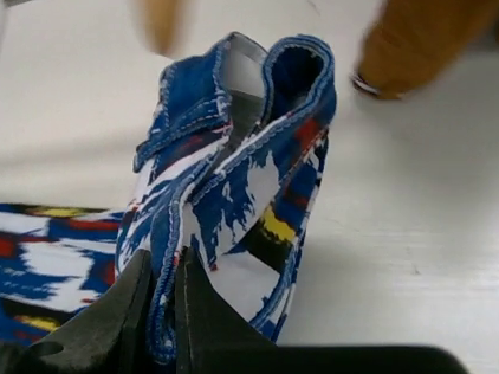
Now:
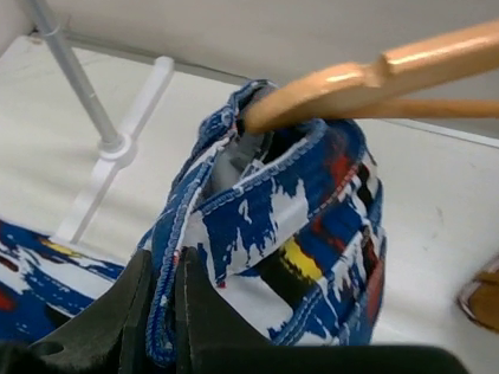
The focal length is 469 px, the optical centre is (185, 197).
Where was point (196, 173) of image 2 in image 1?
moved
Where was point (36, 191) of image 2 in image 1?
out of view
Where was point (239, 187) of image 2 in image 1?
moved
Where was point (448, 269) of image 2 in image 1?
[342, 57]
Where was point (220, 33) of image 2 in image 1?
out of view
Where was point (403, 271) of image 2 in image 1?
hidden
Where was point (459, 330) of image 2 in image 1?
[375, 117]
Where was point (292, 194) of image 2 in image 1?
moved
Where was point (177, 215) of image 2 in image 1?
moved
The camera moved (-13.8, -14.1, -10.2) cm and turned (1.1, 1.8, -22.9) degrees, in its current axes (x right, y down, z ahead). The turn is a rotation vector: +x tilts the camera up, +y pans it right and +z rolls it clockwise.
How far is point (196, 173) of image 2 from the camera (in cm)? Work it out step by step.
In image 1: it moved, so can't triangulate
Depth by eye ≈ 15.3 cm
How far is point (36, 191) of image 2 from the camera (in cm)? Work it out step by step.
In image 1: out of view, so can't triangulate
Depth by eye ≈ 74.0 cm
